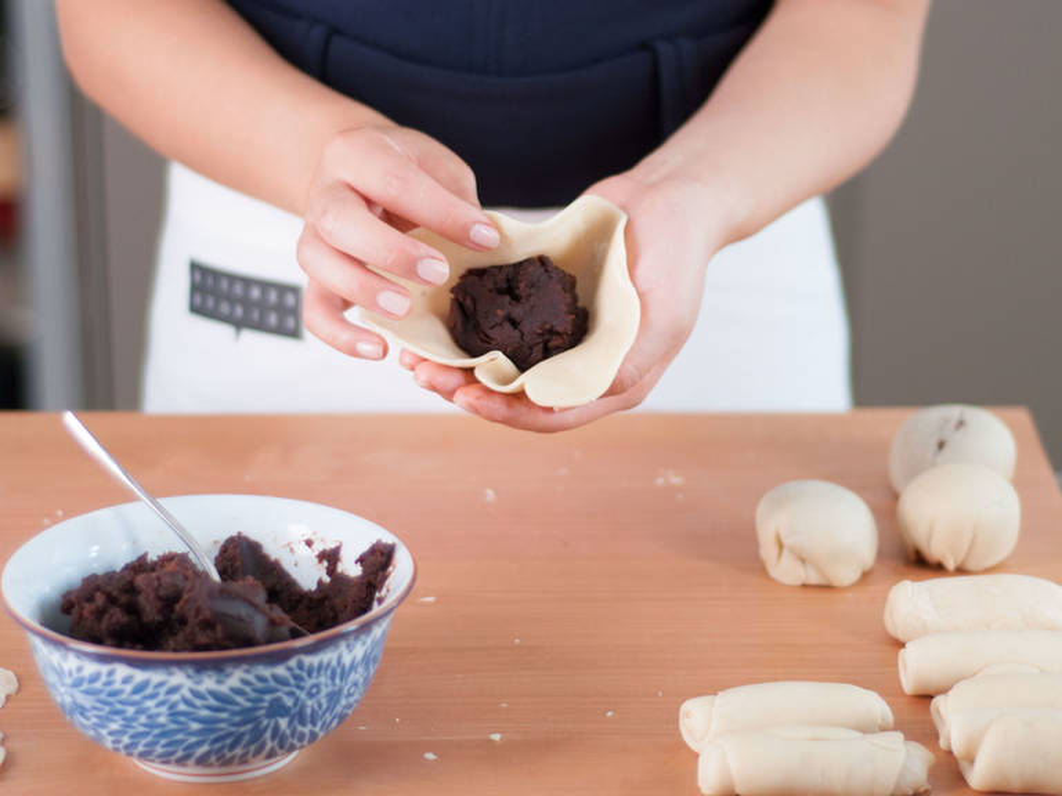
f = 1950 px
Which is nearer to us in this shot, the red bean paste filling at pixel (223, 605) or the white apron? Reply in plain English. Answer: Closer: the red bean paste filling
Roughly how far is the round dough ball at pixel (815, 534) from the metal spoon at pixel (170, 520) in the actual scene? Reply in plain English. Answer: ~10.1 inches
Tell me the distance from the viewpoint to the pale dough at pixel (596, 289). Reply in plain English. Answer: It's 32.9 inches away.
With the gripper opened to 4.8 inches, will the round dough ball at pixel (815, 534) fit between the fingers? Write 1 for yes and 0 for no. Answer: 1
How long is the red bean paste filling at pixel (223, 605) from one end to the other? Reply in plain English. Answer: 4.2 inches end to end.
